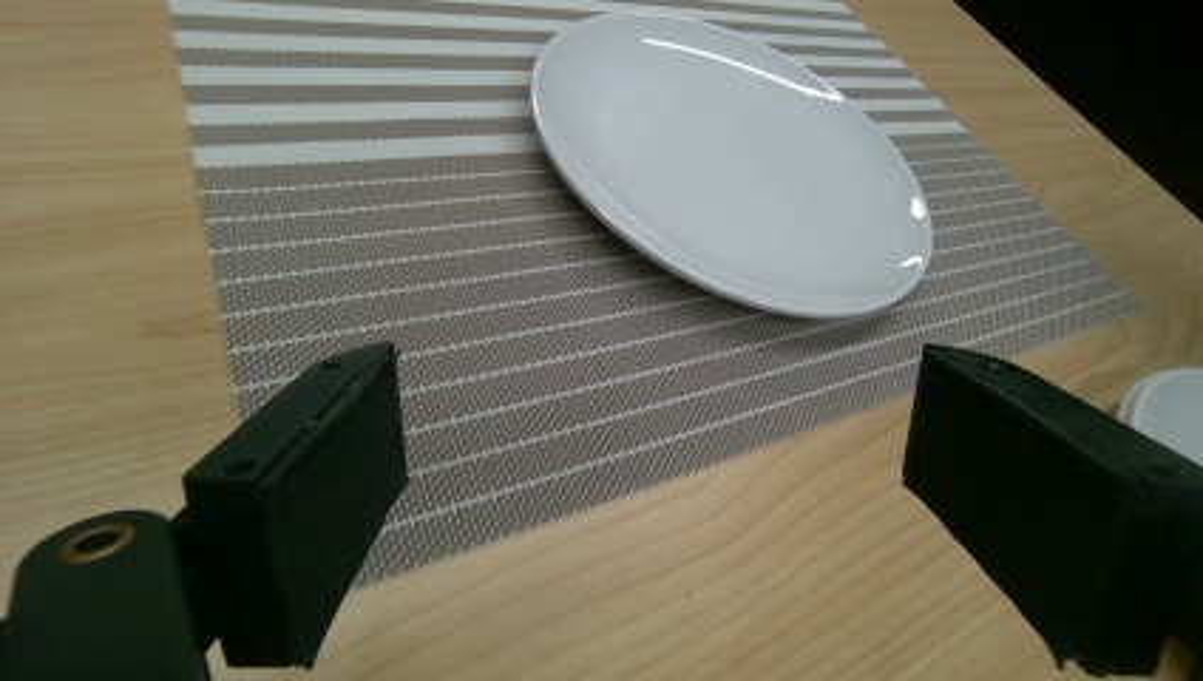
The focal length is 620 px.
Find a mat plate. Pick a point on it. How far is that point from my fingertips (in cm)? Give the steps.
Where the fingertips would meet: at (657, 376), depth ≈ 11.2 cm
Mat plate: at (730, 157), depth ≈ 30.5 cm
Forward = object depth - fingertip depth = 30.5 - 11.2 = 19.3 cm
Right of the fingertips ≈ 5.5 cm
Down from the fingertips ≈ -9.7 cm
Straight-line distance = √(forward² + right² + down²) = √(19.3² + 5.5² + (-9.7)²) = 22.3 cm
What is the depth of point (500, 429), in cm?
18.7
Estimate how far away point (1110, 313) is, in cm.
34.5
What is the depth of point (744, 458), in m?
0.209
